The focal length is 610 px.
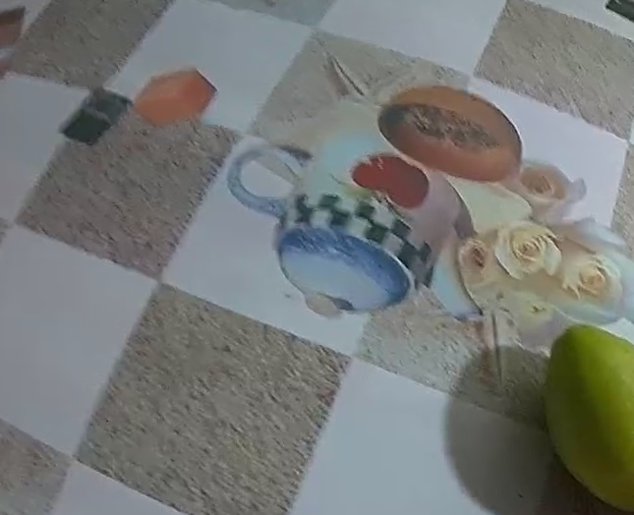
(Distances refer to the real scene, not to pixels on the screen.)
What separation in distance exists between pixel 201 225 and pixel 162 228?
0.52 inches

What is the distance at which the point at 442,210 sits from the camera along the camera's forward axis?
0.647ft

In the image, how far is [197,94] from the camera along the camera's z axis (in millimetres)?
223

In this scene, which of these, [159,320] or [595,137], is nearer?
[159,320]

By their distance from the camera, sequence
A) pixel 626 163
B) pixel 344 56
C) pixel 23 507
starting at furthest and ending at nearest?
pixel 344 56 → pixel 626 163 → pixel 23 507

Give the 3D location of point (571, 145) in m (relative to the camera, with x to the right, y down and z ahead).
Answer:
(0.094, -0.045, 0.211)

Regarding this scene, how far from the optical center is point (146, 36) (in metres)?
0.239

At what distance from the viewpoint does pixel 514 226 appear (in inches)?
7.69

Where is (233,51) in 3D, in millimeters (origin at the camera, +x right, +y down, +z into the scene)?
(-35, -83, 233)

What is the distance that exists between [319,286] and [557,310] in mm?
76

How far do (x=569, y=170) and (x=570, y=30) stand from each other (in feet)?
0.261

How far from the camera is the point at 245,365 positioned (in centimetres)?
17.6

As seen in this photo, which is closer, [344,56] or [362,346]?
[362,346]

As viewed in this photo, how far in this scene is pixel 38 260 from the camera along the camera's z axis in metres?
0.194

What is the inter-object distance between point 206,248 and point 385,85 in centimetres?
9.2

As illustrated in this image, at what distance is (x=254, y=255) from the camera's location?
0.192m

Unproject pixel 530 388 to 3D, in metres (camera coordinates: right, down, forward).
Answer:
(0.064, 0.039, 0.171)

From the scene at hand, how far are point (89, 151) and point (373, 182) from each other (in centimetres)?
10.5

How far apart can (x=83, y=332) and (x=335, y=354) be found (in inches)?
3.18

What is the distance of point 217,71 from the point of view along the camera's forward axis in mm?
229

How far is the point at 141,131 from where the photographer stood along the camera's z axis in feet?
0.709

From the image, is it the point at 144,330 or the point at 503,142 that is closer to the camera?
the point at 144,330

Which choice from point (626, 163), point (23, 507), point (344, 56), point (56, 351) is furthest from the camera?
point (344, 56)
